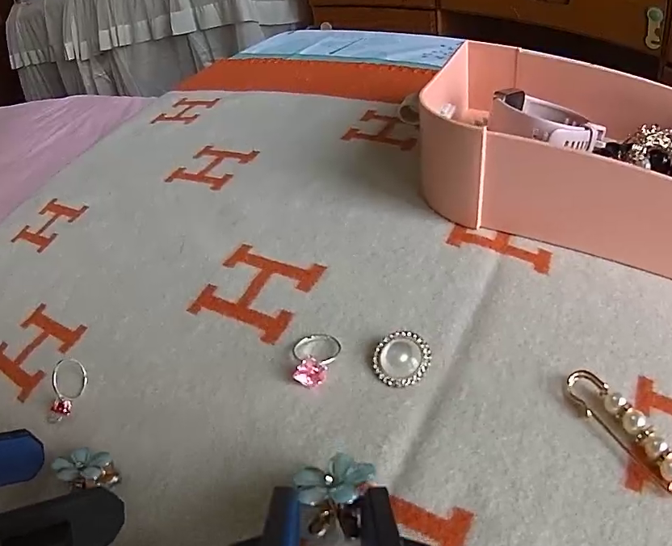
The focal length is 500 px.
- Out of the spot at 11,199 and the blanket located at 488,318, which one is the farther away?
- the spot at 11,199
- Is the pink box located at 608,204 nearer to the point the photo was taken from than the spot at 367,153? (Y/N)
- Y
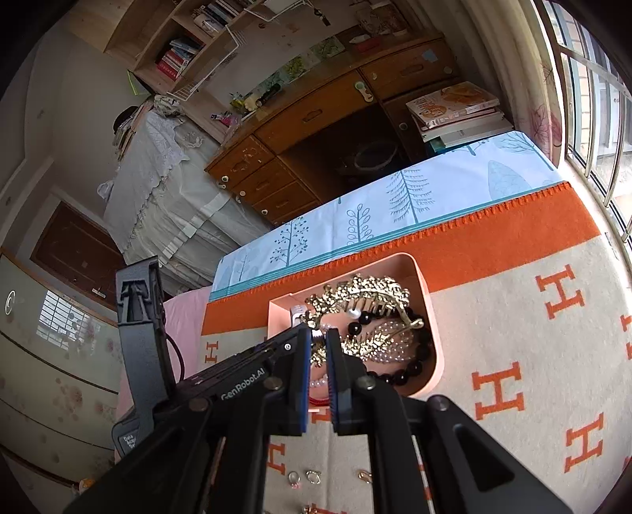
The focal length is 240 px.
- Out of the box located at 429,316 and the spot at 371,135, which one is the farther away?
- the spot at 371,135
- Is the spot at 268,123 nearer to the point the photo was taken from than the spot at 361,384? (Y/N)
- N
